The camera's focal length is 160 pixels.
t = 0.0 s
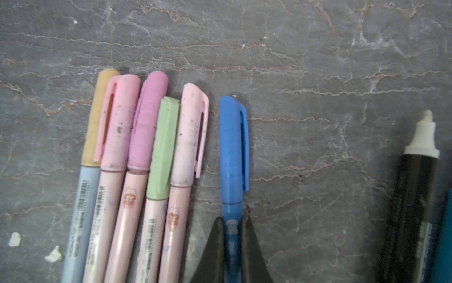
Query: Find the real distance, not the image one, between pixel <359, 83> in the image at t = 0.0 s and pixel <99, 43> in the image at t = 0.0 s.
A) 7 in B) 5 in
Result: A)
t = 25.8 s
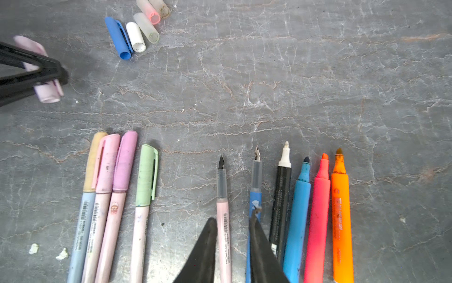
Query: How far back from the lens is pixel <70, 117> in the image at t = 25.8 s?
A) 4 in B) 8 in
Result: B)
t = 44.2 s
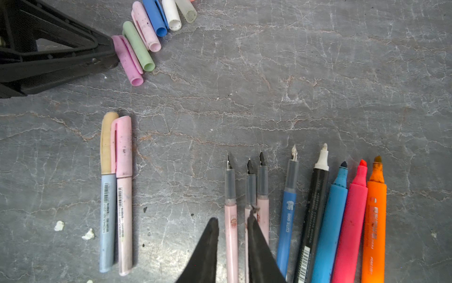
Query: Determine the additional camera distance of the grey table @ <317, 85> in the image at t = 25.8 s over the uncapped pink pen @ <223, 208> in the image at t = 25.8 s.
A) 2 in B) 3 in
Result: A)
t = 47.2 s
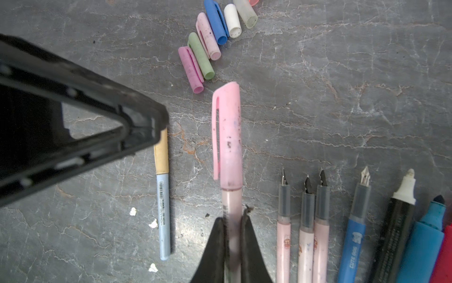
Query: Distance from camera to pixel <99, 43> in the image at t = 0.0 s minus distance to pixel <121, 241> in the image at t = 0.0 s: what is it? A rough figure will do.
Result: 1 in
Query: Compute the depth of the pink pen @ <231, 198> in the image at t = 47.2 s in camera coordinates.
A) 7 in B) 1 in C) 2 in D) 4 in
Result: D)
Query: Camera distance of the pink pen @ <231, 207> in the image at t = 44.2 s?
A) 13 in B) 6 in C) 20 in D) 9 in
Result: B)
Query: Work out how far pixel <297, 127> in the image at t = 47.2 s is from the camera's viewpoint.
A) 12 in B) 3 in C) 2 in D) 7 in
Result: D)
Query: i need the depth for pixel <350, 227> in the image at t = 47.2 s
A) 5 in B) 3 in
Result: A)
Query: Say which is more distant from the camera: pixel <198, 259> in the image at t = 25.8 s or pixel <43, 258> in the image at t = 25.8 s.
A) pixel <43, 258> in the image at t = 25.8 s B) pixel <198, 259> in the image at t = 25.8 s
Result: A)
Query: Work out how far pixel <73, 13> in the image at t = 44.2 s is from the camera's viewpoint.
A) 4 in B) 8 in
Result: B)
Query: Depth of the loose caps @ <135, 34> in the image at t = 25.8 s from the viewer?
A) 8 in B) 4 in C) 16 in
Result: A)
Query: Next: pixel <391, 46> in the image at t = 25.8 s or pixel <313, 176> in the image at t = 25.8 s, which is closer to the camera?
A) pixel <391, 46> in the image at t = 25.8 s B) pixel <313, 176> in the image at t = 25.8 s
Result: B)
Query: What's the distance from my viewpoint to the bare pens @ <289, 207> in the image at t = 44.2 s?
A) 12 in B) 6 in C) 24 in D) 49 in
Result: B)
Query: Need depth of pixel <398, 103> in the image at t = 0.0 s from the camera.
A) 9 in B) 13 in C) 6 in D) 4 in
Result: D)
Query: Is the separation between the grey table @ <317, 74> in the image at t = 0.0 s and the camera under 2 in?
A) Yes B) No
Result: B)
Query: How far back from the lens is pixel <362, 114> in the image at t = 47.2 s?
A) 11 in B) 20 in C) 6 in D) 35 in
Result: C)
